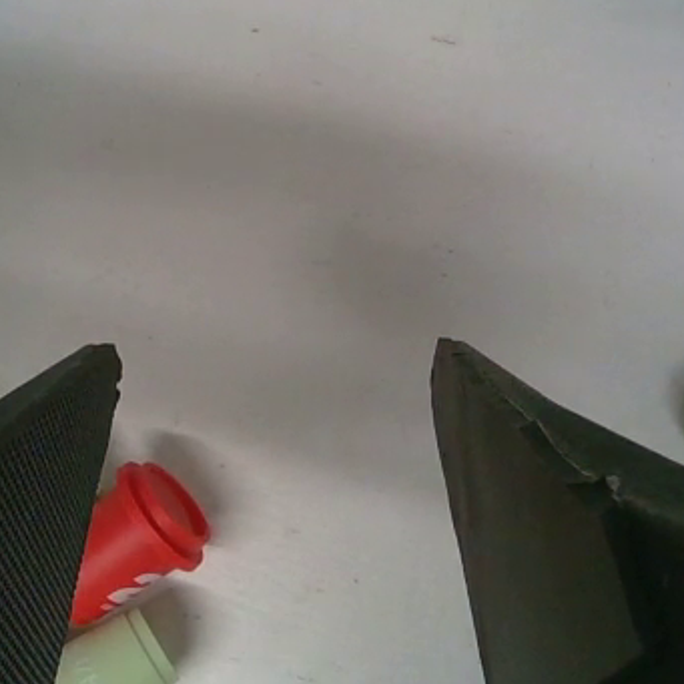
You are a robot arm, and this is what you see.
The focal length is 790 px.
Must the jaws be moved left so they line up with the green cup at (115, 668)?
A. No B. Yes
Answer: B
